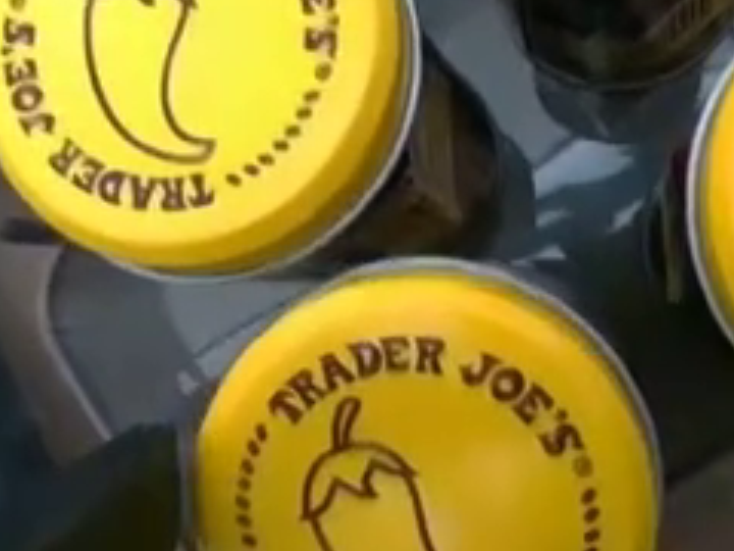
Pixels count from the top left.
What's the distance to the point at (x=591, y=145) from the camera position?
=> Approximately 20.0 centimeters.
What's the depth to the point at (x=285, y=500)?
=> Approximately 9.7 centimeters.
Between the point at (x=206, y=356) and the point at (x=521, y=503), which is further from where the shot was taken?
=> The point at (x=206, y=356).
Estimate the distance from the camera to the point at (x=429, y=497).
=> Approximately 9.4 centimeters.
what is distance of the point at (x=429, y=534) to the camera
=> Approximately 9.4 centimeters.
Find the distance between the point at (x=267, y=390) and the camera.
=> Approximately 9.7 centimeters.
